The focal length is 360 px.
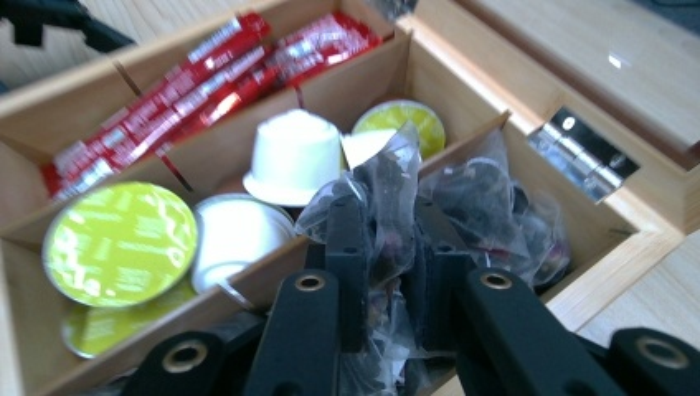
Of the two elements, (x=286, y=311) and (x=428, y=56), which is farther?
(x=428, y=56)

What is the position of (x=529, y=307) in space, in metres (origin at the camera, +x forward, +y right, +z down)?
(0.063, 0.032, 0.019)

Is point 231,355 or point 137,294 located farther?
point 137,294

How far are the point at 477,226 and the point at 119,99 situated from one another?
0.197 meters

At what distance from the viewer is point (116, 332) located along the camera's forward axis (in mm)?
143

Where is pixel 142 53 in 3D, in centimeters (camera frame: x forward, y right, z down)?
(18.8, -10.9, -7.7)

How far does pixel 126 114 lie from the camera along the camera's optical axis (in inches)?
7.52

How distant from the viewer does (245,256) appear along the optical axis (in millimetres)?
148

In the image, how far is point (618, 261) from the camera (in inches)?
4.93

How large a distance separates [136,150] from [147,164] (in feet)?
0.088

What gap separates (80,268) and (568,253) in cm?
19.9

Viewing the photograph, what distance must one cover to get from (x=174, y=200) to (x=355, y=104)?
106mm

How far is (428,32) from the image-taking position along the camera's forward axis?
0.187 meters

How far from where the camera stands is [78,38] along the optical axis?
12.36 inches

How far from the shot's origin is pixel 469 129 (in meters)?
0.180

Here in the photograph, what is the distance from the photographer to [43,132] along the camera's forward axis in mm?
186

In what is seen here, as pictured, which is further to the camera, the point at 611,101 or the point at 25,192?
the point at 25,192

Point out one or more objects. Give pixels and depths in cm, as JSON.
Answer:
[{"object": "red foil stick packets", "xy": [205, 78], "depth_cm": 18.8}, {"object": "round lime-green capsule lid", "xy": [119, 243], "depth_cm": 14.0}]
